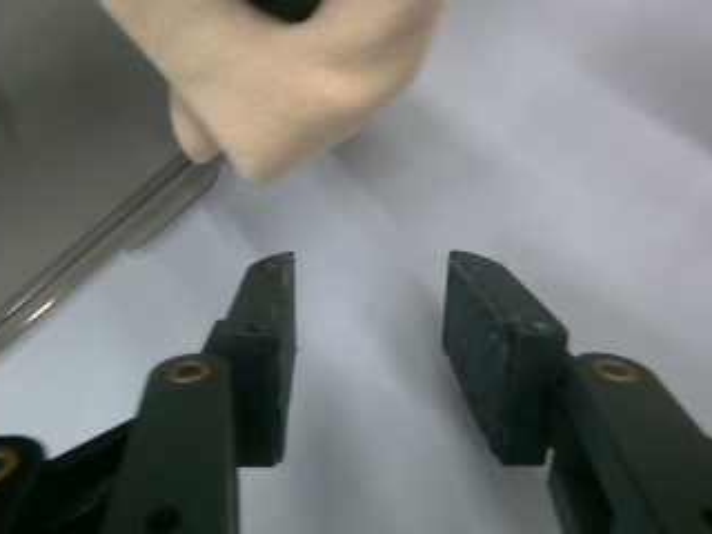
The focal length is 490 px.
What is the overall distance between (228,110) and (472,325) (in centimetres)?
7.0

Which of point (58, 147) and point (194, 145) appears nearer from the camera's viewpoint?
point (194, 145)

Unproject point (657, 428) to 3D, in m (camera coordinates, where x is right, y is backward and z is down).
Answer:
(0.035, -0.058, 0.019)

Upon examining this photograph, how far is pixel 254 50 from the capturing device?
101 millimetres

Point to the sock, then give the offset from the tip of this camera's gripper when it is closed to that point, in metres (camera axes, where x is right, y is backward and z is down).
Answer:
(274, 76), offset (-0.021, 0.010, -0.047)

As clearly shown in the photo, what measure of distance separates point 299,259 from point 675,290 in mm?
96

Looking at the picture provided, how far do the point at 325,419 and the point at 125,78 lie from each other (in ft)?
0.537

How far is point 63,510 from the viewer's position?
0.188ft

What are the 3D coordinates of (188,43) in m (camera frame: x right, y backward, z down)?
(-0.036, -0.101, -0.048)

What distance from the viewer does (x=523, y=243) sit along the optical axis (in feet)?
0.424

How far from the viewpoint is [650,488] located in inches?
1.95

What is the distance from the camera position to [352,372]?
0.129 metres

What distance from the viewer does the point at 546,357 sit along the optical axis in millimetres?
72

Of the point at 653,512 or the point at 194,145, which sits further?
the point at 194,145

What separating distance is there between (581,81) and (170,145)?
137 mm

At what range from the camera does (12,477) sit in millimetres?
52

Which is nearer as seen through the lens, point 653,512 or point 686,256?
point 653,512

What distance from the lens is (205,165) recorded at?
0.166 meters
